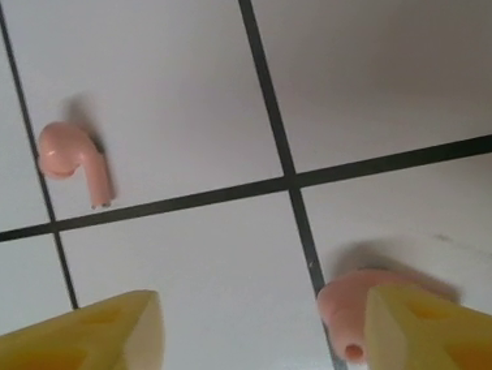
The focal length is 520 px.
required lateral move for the coral-pink earbud at (345, 300): right
the coral-pink earbud at (345, 300) camera distance (mm): 125
